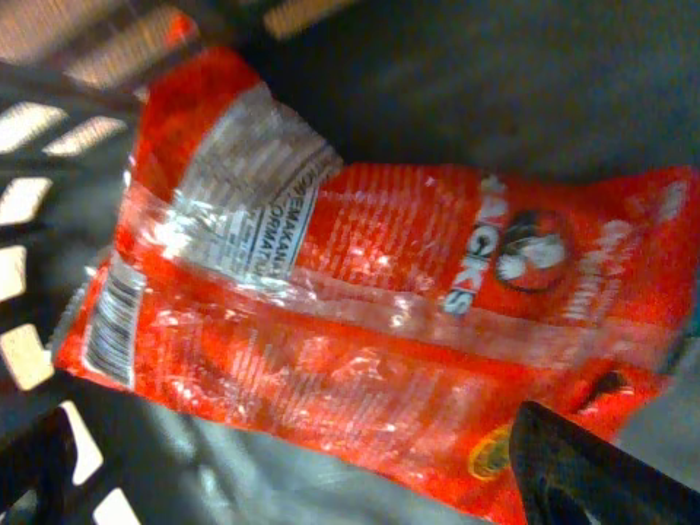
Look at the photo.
Is the list [the red pack, the black barcode] already sorted by image x from largest to smallest, with x growing rightward?
Answer:
Yes.
If the red pack were shoved sideways into the black barcode, which side of the red pack would take the hit, left or right, as the camera sees it?
Answer:
Left.
